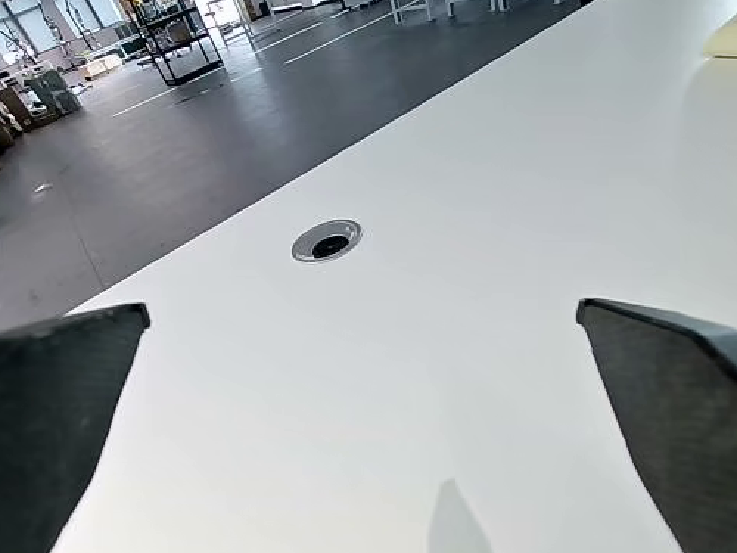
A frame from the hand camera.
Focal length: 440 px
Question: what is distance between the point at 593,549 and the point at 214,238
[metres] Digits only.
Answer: 0.444

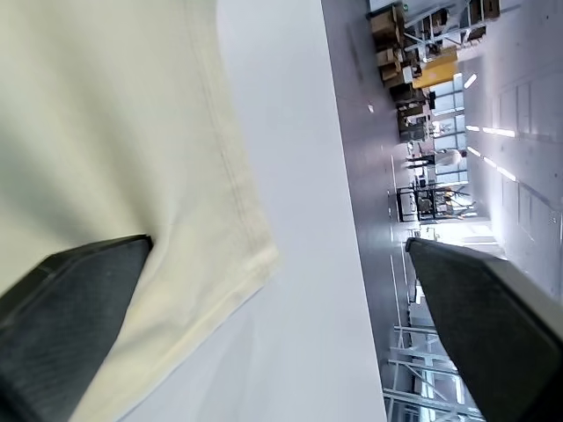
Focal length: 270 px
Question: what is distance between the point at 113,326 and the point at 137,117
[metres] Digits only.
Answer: 0.068

